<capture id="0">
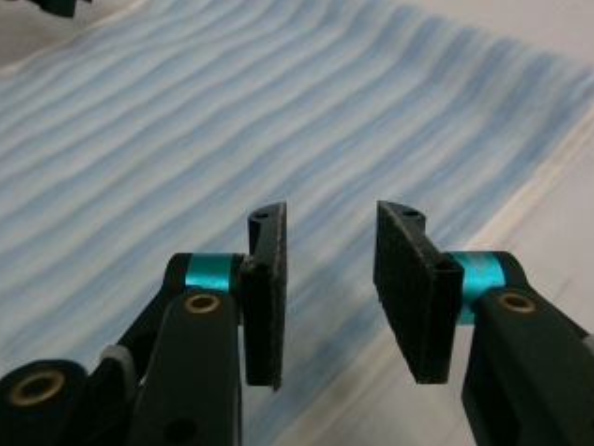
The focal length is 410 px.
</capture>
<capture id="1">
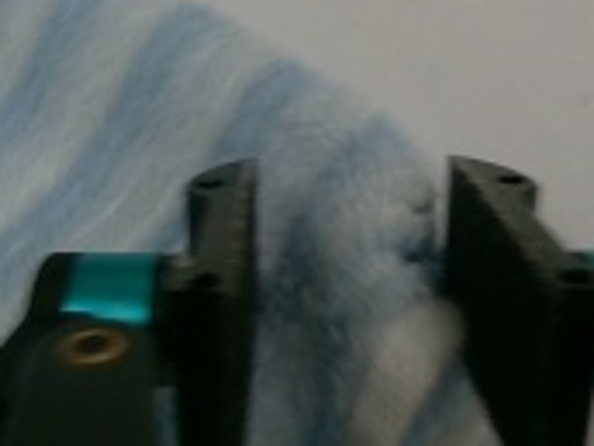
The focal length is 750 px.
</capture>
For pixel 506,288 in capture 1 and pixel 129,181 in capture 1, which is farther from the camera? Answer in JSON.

{"estimate": "pixel 129,181 in capture 1"}

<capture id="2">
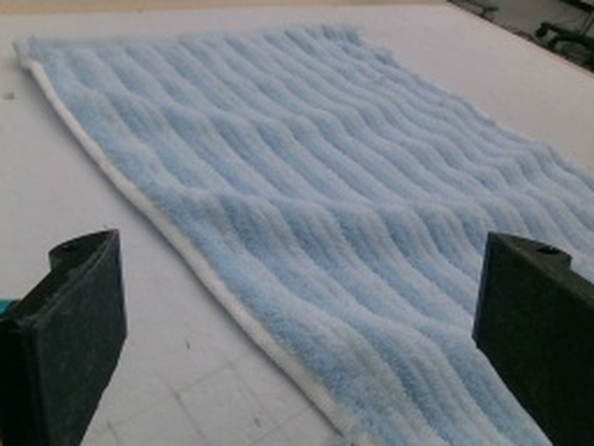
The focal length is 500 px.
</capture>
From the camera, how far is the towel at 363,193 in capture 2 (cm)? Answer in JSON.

{"estimate_cm": 25.0}

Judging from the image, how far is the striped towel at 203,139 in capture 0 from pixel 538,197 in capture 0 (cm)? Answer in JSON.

{"estimate_cm": 14.4}

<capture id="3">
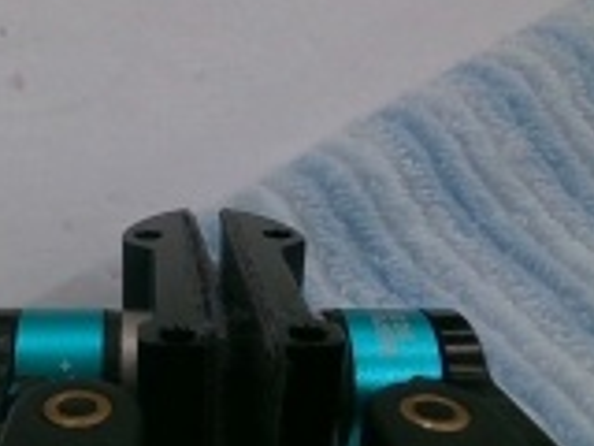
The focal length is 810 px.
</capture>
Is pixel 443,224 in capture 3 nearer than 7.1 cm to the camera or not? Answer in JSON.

{"estimate": false}

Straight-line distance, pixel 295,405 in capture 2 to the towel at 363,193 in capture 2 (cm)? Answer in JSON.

{"estimate_cm": 12.7}

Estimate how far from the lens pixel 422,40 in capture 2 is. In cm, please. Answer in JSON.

{"estimate_cm": 47.1}

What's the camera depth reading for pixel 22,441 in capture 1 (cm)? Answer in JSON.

{"estimate_cm": 5.7}

